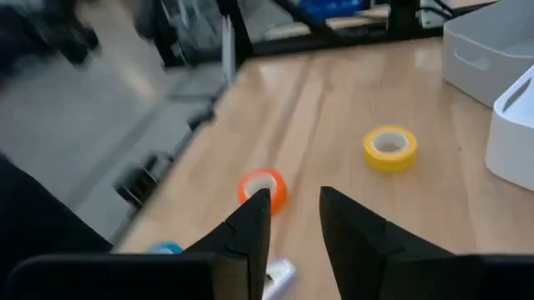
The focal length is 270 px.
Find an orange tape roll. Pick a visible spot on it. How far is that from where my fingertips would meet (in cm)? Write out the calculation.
Where the fingertips would meet: pixel (294, 197), depth ≈ 10.9 cm
Orange tape roll: pixel (264, 178), depth ≈ 35.8 cm
Ahead = object depth − fingertip depth = 35.8 − 10.9 = 24.9 cm
Right of the fingertips ≈ -1.6 cm
Down from the fingertips ≈ 1.8 cm
Straight-line distance = √(ahead² + right² + down²) = √(24.9² + (-1.6)² + 1.8²) = 25.0 cm
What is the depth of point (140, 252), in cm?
35.8
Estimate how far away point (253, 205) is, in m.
0.09
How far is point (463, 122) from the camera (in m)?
0.36
